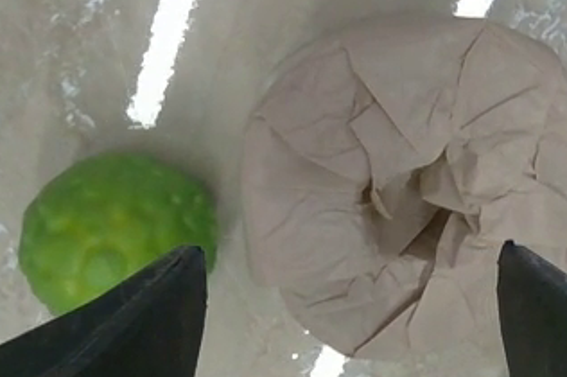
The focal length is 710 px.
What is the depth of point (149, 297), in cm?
11.3
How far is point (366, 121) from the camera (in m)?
0.19
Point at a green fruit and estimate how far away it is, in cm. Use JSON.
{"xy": [113, 230], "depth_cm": 24.8}
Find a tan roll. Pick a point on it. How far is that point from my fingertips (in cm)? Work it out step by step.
Where the fingertips would meet: pixel (350, 263), depth ≈ 14.9 cm
Tan roll: pixel (424, 176), depth ≈ 20.8 cm
Forward = object depth - fingertip depth = 20.8 - 14.9 = 5.9 cm
Right of the fingertips ≈ 2.1 cm
Down from the fingertips ≈ -1.8 cm
Distance = sqrt(forward^2 + right^2 + down^2) = sqrt(5.9^2 + 2.1^2 + (-1.8)^2) = 6.5 cm
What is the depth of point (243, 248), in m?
0.32
